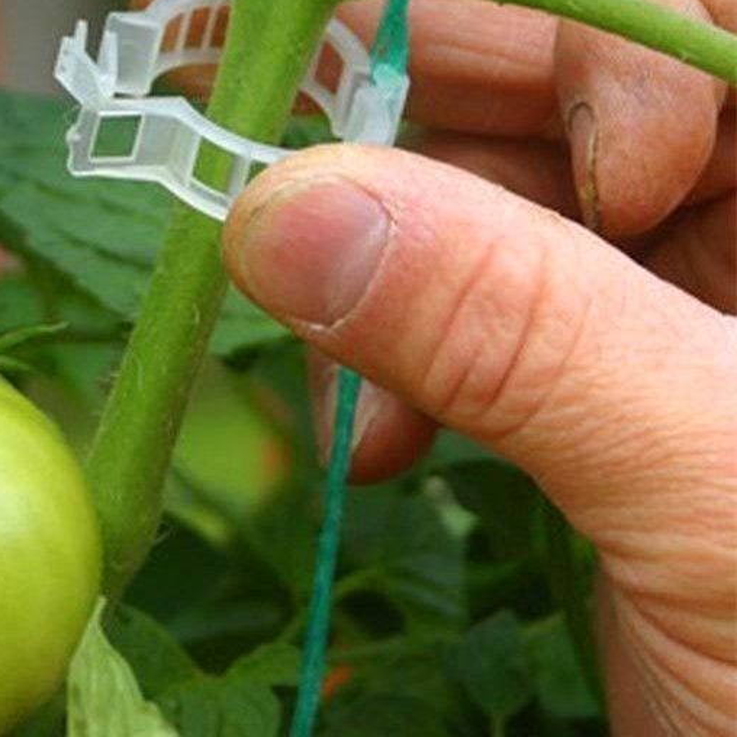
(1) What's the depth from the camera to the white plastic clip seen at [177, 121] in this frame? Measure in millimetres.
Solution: Approximately 363 millimetres
